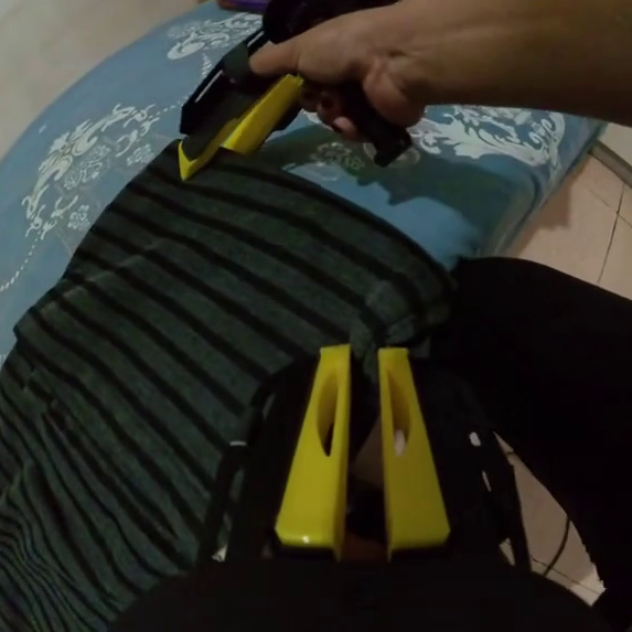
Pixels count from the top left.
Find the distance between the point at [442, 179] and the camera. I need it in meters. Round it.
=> about 0.35 m
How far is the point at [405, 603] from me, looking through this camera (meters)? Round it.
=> about 0.04 m
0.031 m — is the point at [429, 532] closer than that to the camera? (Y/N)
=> N
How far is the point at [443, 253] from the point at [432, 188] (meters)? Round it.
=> about 0.09 m
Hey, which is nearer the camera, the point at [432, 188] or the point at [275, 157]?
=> the point at [432, 188]
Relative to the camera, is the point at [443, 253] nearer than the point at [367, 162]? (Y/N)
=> Y
